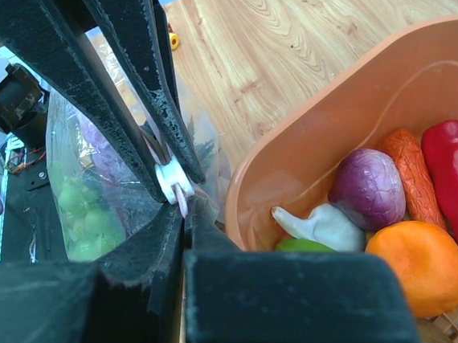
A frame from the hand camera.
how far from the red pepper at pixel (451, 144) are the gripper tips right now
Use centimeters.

28.7 centimeters.

